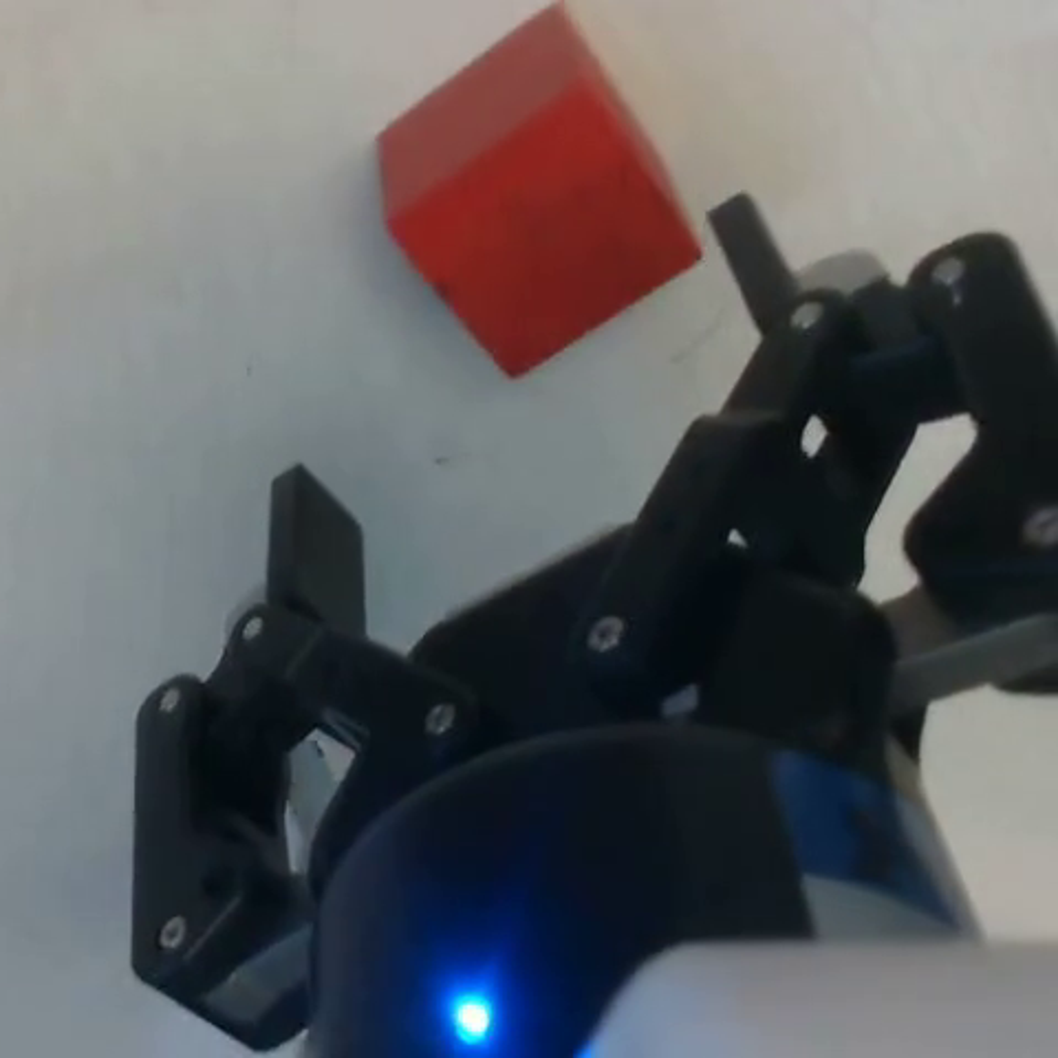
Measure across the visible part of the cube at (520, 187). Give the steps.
Real size: about 6.5 cm
Endpoints: (450, 81), (607, 320)
Size in pixels = sqrt((607 - 450)^2 + (320 - 81)^2) = 286 px
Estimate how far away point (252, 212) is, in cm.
32.5
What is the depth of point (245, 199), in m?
0.323
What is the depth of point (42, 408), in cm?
35.9
